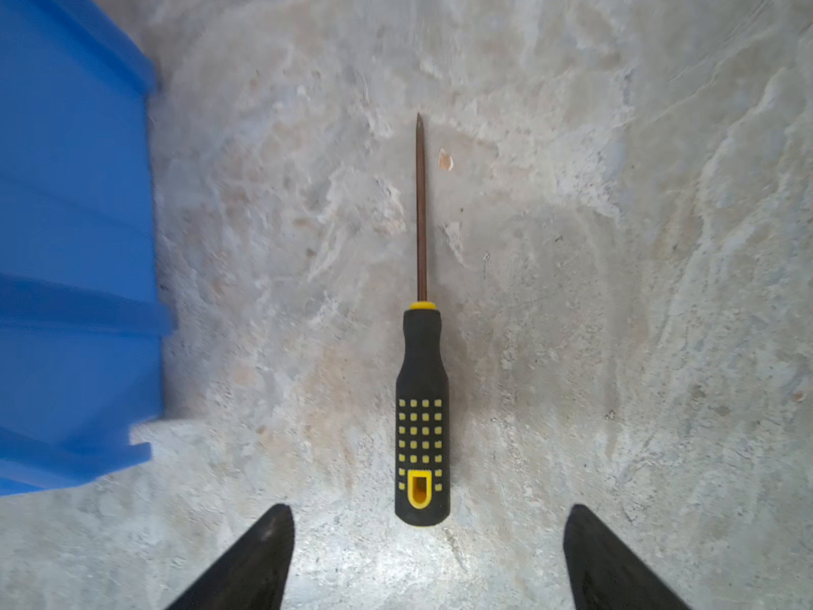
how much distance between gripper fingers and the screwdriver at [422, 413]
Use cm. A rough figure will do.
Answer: 6 centimetres
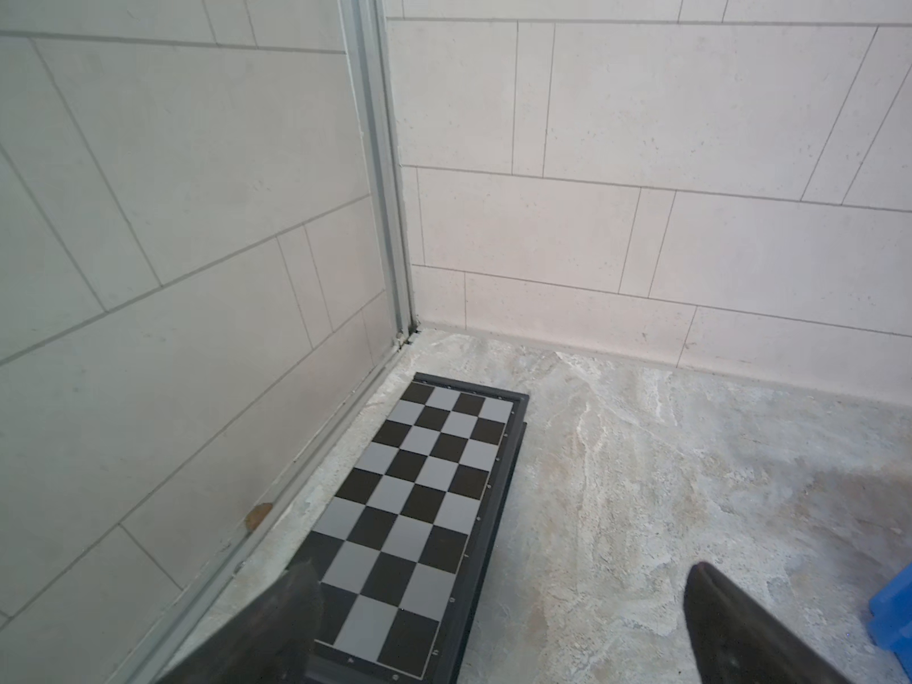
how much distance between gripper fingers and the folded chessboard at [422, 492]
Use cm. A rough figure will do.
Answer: 21 centimetres
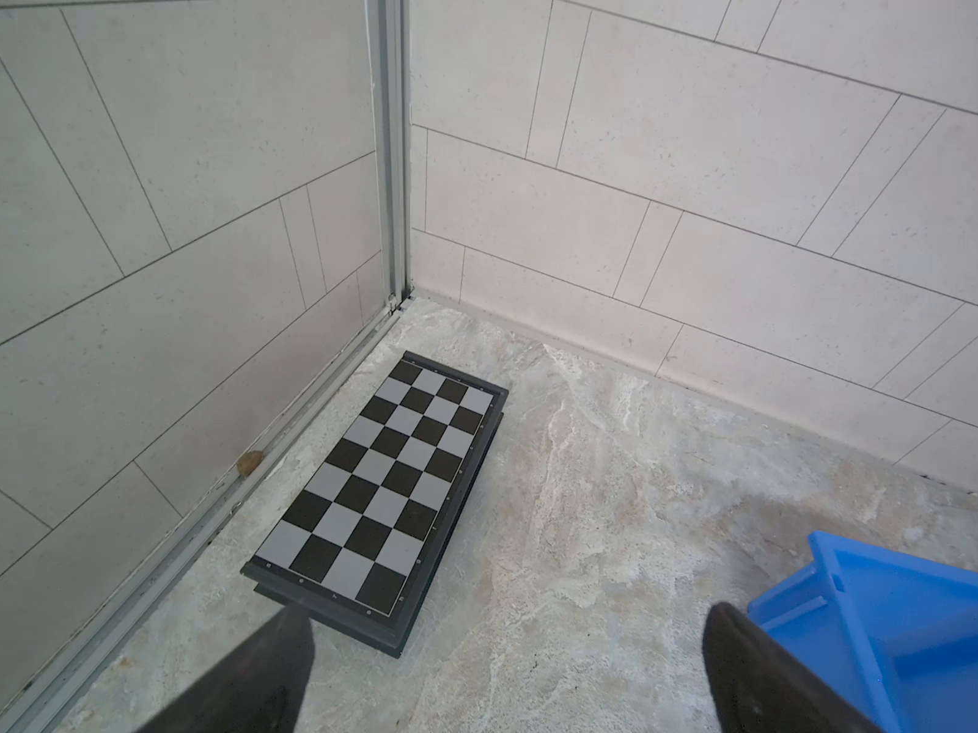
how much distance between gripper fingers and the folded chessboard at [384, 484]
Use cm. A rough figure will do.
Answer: 27 centimetres
